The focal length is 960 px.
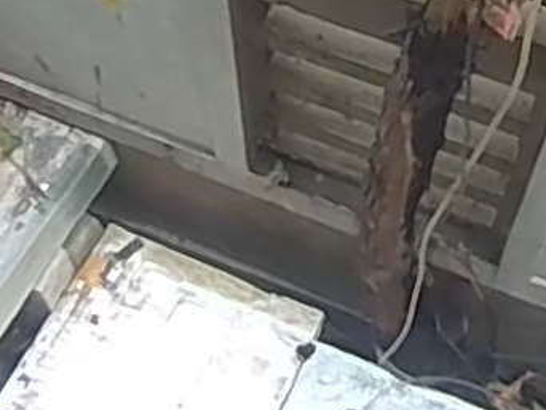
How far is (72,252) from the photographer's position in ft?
4.844

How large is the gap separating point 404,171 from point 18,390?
68.4 centimetres

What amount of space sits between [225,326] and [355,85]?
0.472 meters

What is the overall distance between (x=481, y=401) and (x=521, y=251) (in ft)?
0.977

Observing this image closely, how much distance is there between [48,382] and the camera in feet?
4.670

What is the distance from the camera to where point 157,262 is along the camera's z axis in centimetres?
150.3

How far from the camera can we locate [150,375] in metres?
1.422

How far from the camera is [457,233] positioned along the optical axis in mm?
1297

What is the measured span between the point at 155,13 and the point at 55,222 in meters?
0.410

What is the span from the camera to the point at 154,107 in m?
1.324

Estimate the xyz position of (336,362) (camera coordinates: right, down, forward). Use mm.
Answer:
(94, 231, 1418)

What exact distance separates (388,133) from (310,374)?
52.8 cm

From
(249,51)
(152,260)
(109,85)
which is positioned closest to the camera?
(249,51)

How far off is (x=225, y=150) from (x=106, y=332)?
338 mm

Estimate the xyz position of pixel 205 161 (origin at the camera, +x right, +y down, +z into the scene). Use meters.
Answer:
(-0.094, -0.062, 1.371)

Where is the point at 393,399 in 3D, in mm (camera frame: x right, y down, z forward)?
(175, 280, 1388)

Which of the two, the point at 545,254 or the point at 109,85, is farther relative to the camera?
the point at 109,85

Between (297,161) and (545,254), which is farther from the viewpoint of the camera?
(297,161)

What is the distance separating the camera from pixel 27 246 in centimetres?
136.9

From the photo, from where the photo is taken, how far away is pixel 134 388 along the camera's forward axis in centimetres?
141.6

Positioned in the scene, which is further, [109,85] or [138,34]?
[109,85]

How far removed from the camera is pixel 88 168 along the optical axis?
143.7 centimetres

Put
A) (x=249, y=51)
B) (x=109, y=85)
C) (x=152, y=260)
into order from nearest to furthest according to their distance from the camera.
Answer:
1. (x=249, y=51)
2. (x=109, y=85)
3. (x=152, y=260)
